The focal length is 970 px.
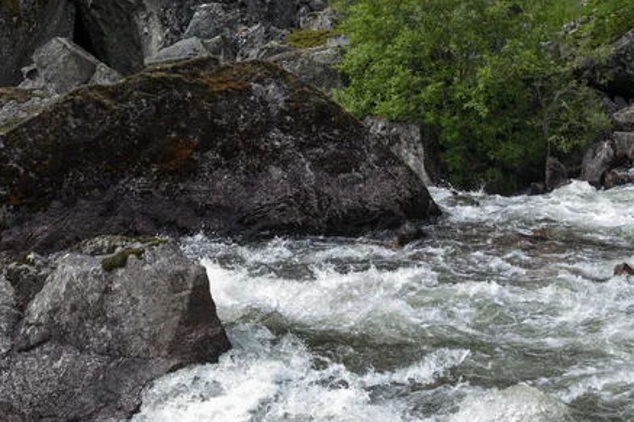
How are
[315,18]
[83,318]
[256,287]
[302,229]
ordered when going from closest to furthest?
[83,318] < [256,287] < [302,229] < [315,18]

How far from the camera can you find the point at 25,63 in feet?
94.3

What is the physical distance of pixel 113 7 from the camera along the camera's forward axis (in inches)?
1445

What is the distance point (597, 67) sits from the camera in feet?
87.3

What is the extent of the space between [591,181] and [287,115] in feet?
28.2

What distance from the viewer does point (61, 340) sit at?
1040cm

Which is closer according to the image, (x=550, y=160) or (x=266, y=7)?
(x=550, y=160)

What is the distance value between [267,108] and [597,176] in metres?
9.02

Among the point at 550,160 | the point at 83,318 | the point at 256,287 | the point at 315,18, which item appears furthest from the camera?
the point at 315,18

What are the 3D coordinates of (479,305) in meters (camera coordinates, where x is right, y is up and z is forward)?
(2.24, -1.30, 13.31)

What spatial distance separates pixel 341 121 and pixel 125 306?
29.5ft

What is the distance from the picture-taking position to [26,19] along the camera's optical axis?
2827 cm

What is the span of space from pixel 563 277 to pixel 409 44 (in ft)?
36.6

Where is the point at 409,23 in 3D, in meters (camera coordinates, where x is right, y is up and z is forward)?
(2.38, 4.79, 24.99)

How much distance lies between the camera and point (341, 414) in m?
9.74

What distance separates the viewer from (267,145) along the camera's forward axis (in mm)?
18211

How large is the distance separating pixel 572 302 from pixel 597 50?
46.0 ft

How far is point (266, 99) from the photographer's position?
18.5 meters

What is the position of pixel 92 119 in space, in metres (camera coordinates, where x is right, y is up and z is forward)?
(-3.96, 1.61, 17.09)

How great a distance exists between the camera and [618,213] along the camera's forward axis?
19511mm

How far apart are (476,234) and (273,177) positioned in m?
3.95

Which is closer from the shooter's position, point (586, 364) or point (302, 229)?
point (586, 364)

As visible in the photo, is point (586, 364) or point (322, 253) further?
point (322, 253)
